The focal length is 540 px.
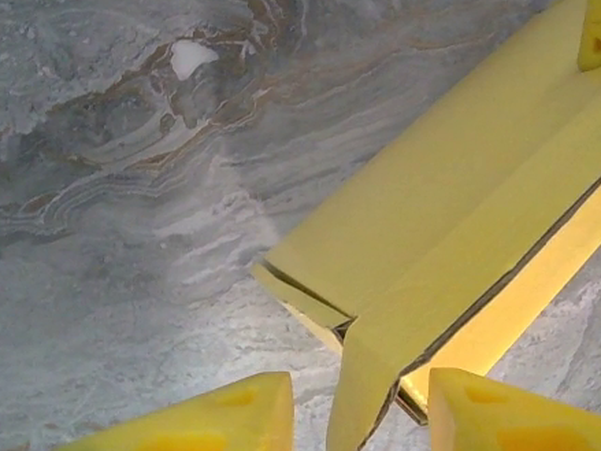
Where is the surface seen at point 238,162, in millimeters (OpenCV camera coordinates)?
(-29, -30, 256)

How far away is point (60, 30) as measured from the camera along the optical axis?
0.26 meters

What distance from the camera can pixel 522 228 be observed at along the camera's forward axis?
0.10m

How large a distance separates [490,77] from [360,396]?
173 millimetres

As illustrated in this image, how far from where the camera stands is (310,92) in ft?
0.85

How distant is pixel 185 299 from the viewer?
0.25 m

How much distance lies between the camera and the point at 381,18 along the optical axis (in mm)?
266

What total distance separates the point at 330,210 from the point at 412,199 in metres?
0.07

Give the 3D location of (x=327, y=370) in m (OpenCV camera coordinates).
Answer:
(0.013, 0.067, 0.253)

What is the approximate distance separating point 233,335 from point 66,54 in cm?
15.1

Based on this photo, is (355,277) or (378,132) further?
(378,132)

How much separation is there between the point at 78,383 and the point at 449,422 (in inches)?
8.33

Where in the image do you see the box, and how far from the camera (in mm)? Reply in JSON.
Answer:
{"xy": [453, 211], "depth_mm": 128}

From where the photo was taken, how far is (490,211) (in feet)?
0.37

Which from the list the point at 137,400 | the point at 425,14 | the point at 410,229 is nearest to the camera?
the point at 410,229

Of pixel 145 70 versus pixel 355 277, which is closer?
pixel 355 277

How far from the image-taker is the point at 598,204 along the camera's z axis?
0.12 meters

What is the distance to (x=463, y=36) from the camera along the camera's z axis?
0.27 m
